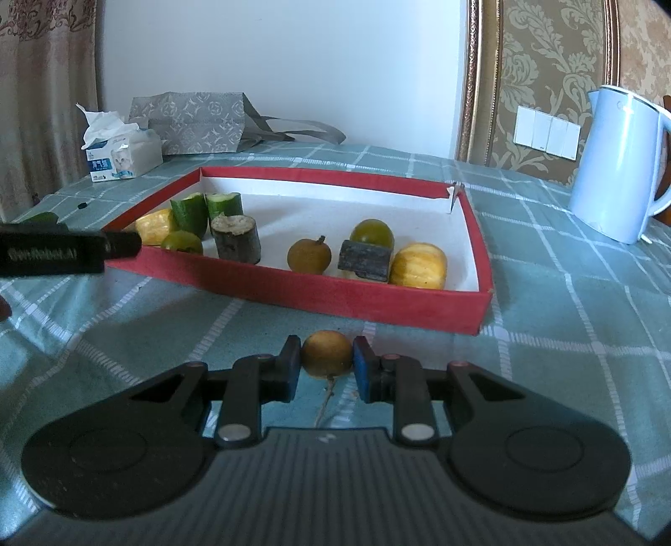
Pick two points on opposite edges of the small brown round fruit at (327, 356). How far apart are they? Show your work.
Real size ≈ 2.3 cm
Edge pixels: (327, 330), (327, 379)
Size in the image = 379 − 330 = 49 px
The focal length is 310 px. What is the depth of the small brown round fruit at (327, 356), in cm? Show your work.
Distance from the camera = focal length × real size / size in the image = 310 × 2.3 / 49 = 14.6 cm
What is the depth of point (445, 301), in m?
0.17
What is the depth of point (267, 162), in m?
0.49
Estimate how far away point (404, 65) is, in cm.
62.7
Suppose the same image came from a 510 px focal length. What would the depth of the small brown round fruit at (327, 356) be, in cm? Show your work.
Distance from the camera = focal length × real size / size in the image = 510 × 2.3 / 49 = 23.9 cm
